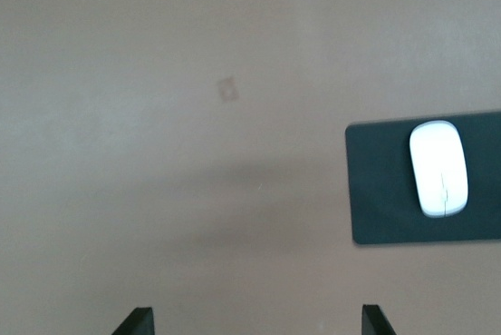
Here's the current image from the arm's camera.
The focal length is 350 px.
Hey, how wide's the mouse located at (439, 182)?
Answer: 2.4 inches
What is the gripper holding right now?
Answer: Nothing
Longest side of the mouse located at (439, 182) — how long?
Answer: 4.6 inches
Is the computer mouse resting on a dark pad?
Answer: Yes, it is resting on a dark pad.
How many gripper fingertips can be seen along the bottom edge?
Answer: Two
